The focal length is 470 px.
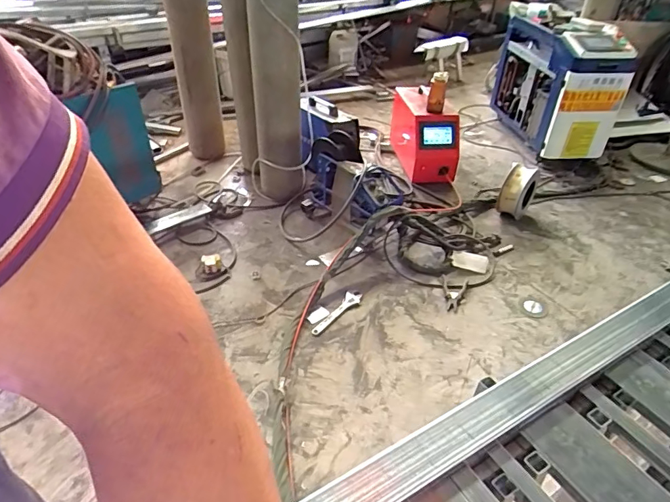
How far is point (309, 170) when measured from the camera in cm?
244.0

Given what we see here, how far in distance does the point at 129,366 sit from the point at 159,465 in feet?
0.141

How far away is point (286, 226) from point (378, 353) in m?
0.843

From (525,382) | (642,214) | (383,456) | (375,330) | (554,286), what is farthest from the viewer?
(642,214)

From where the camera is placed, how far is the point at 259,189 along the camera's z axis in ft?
8.352

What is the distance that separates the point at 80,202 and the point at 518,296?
77.56 inches

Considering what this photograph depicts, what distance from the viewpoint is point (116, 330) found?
0.183 meters

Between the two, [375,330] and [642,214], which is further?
[642,214]

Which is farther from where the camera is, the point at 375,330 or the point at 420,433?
the point at 375,330

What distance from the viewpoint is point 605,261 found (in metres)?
2.145

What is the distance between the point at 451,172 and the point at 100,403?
2.527 meters

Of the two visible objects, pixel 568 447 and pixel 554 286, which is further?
pixel 554 286

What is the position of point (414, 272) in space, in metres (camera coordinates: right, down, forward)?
(0.348, 0.094, 2.071)

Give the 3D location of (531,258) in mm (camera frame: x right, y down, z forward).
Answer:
(889, 34, 2134)

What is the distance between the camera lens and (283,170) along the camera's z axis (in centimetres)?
239.0

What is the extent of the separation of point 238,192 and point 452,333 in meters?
1.340

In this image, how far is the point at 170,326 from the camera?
0.647 ft

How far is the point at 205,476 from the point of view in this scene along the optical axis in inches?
7.81

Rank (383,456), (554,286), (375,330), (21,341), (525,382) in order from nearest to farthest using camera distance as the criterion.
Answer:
(21,341), (383,456), (525,382), (375,330), (554,286)

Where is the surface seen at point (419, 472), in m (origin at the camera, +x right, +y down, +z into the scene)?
(0.086, 0.226, 0.480)

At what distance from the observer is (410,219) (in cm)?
208.5

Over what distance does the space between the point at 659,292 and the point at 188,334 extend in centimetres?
73.6

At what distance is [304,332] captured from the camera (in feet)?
5.728
